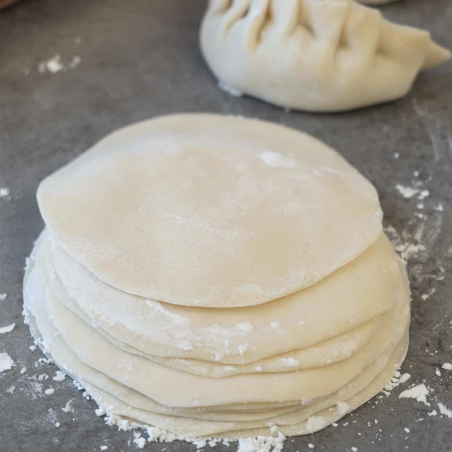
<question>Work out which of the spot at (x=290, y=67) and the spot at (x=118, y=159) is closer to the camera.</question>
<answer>Should be the spot at (x=118, y=159).</answer>
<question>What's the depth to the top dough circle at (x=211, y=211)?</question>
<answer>22.7 cm or so.</answer>
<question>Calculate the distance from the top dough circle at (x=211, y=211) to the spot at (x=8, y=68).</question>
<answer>Best guess: 12.5 cm.</answer>
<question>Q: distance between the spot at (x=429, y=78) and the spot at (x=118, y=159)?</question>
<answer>Roughly 13.2 cm in a straight line.</answer>
